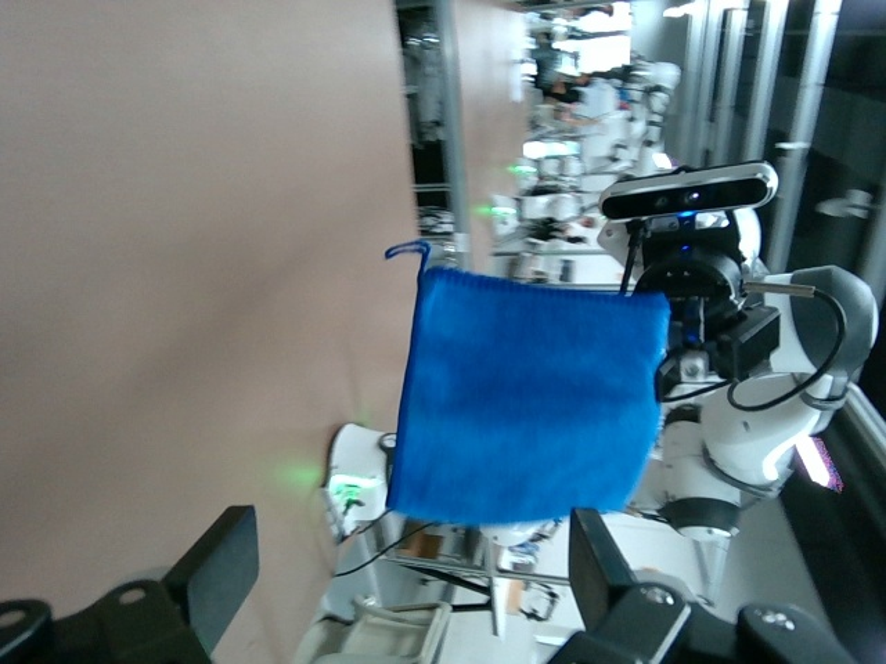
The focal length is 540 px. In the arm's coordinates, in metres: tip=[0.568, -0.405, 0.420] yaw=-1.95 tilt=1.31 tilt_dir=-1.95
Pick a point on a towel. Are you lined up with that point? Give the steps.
Towel: at (525, 397)
Where the gripper would land, going straight down: left of the image
Gap right in the image ≈ 0.159 m
Gap up in the image ≈ 0.014 m
Image right, in the arm's axes = (cos(yaw), sin(yaw)) = (cos(-1.95), sin(-1.95)) = (-0.370, -0.929)
Image up, in the arm's axes = (-sin(yaw), cos(yaw)) = (0.929, -0.370)
Move = gap right * image right + gap up * image up = 0.159 * (-0.370, -0.929) + 0.014 * (0.929, -0.370) = (-0.046, -0.153) m
New position = tip + move = (0.568, -0.405) + (-0.046, -0.153) = (0.522, -0.558) m
Distance to move = sqrt((-0.046)^2 + (-0.153)^2) = 0.160 m
Lined up (within 0.02 m)? 0.160 >= 0.02, so no
